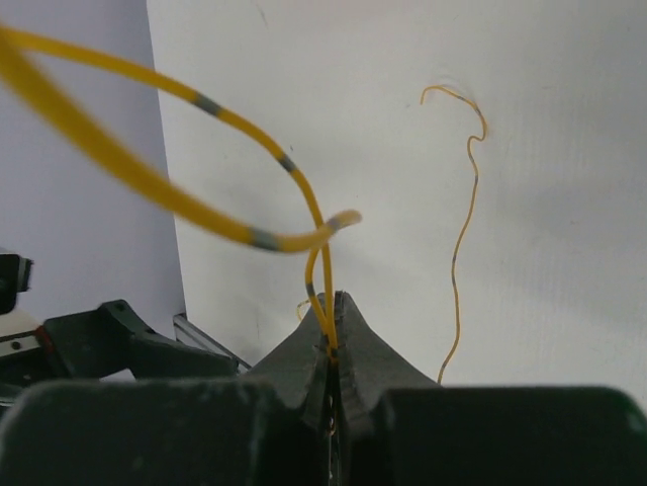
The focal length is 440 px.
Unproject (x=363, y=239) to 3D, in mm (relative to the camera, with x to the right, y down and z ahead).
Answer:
(32, -3, 351)

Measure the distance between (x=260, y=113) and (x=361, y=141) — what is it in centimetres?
13.6

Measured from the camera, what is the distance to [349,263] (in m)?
0.371

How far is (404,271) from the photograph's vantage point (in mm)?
326

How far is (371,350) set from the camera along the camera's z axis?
9.1 cm

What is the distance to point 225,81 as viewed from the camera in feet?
1.505

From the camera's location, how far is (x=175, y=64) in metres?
0.537

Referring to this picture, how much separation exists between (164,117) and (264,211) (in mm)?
250

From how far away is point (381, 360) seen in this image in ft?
0.281

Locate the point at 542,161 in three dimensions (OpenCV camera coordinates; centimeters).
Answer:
(12.0, -4.5, 23.4)

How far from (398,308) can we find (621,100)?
0.198 meters

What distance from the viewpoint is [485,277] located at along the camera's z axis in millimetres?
274

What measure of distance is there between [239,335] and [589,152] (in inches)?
17.60

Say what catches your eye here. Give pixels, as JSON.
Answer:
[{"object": "loose strand", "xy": [465, 224]}]

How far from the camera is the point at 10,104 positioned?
0.552 metres

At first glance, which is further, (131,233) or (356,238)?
(131,233)

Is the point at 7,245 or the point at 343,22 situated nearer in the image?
the point at 343,22

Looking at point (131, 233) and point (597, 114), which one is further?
point (131, 233)
